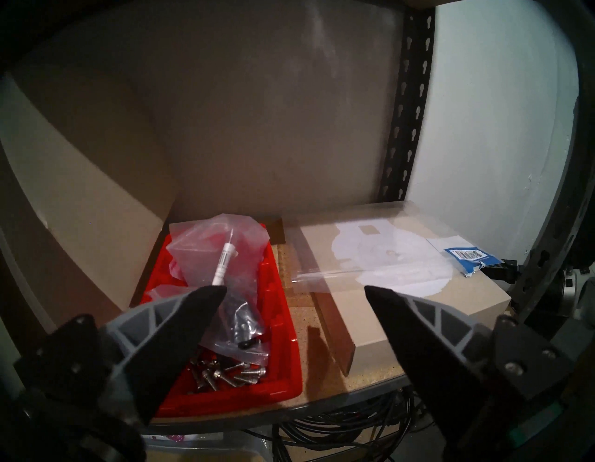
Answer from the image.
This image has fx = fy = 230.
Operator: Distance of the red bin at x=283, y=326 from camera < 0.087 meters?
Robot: no
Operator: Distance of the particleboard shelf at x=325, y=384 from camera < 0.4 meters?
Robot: yes
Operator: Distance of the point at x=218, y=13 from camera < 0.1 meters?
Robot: no
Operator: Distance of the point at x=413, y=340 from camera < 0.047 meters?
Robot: no
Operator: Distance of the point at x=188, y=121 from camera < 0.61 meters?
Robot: yes
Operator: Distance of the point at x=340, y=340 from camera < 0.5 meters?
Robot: yes
